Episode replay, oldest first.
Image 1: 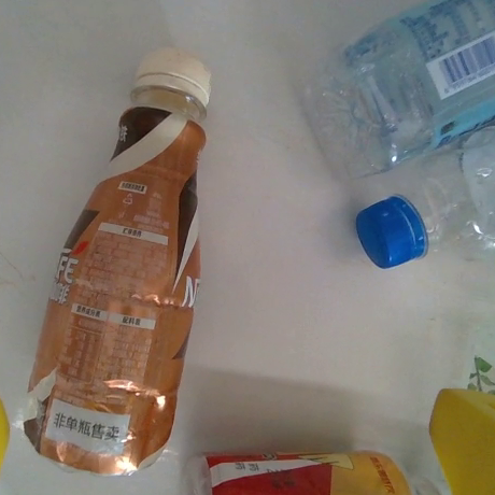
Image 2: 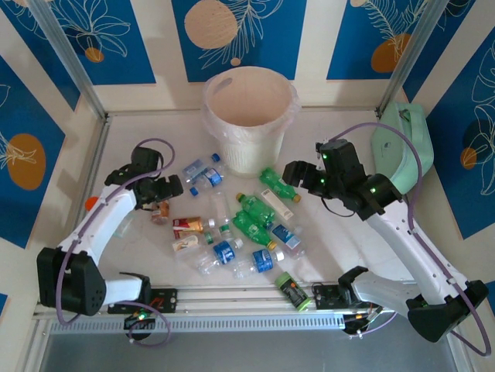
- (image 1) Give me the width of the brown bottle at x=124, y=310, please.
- Around 5.2 centimetres, I'd say.
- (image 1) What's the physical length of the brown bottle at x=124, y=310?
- Somewhere around 16.6 centimetres.
